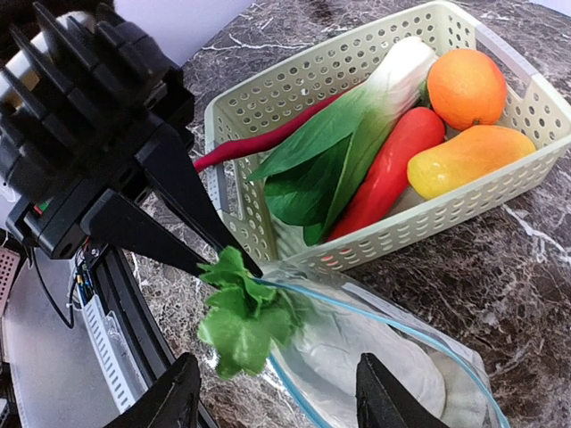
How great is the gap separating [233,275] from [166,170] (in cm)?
4.7

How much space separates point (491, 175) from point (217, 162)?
21.4cm

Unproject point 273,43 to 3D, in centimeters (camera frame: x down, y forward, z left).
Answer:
(-29.3, 46.7, 0.6)

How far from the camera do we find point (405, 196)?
0.26 meters

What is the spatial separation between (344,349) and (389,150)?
0.18m

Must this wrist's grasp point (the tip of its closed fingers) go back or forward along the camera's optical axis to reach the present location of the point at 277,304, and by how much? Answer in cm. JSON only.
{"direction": "forward", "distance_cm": 2.0}

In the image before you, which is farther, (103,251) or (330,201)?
(103,251)

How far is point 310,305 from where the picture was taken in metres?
0.12

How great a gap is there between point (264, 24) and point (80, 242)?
0.56 meters

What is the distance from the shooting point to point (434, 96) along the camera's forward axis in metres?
0.23

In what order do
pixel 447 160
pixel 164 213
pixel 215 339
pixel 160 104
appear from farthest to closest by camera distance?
pixel 164 213 > pixel 447 160 > pixel 160 104 > pixel 215 339

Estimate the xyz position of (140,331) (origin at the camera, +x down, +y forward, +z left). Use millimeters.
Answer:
(145, 335, 169)

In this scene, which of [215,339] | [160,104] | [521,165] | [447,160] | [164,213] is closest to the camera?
[215,339]

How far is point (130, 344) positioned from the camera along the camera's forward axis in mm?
334

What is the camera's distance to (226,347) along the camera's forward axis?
0.307ft

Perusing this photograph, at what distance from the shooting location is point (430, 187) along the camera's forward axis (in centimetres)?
21.0

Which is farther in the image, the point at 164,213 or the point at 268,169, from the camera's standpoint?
the point at 164,213

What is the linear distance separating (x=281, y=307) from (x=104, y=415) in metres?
0.38

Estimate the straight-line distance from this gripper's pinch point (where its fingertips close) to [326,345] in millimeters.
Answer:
35

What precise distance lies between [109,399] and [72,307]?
0.596 feet

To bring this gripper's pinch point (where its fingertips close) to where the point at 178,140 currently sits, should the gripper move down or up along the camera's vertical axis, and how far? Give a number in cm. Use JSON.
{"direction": "up", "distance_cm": 8.1}

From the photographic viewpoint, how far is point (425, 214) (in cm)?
18.1

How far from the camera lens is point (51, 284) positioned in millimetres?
481

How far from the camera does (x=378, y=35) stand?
272 millimetres

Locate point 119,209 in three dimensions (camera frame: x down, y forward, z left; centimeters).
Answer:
(-0.2, 10.3, 5.9)

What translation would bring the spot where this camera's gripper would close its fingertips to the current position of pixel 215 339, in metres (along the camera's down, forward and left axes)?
(-0.011, 0.001, 0.021)

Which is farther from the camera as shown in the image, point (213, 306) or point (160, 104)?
point (160, 104)
